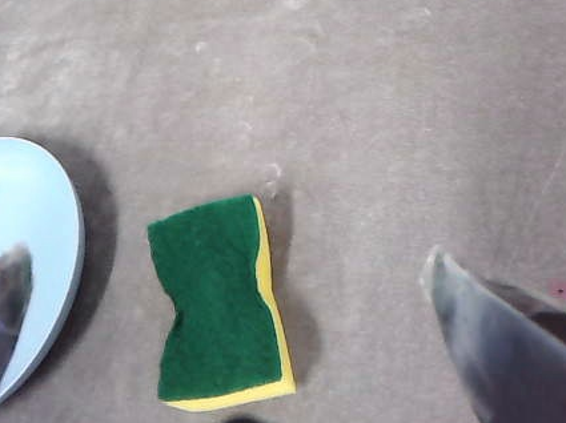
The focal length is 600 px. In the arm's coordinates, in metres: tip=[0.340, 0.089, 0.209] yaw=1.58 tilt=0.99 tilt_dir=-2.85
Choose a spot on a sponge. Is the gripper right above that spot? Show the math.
Sponge: at (227, 357)
Spot straight below the gripper: (386, 405)
Offset right in the picture ≈ -0.069 m
Offset up in the picture ≈ 0.020 m
Picture right, in the arm's axes = (cos(yaw), sin(yaw)) = (cos(1.58), sin(1.58)) = (-0.009, 1.000)
Picture up, in the arm's axes = (-sin(yaw), cos(yaw)) = (-1.000, -0.009)
Move = offset right × picture right + offset up × picture up = -0.069 × (-0.009, 1.000) + 0.020 × (-1.000, -0.009) = (-0.019, -0.069) m
Goal = tip + move = (0.340, 0.089) + (-0.019, -0.069) = (0.321, 0.020) m
Length of the move = √((-0.019)² + (-0.069)²) = 0.072 m
Lined up (within 0.02 m)? 0.072 ≥ 0.02, so no
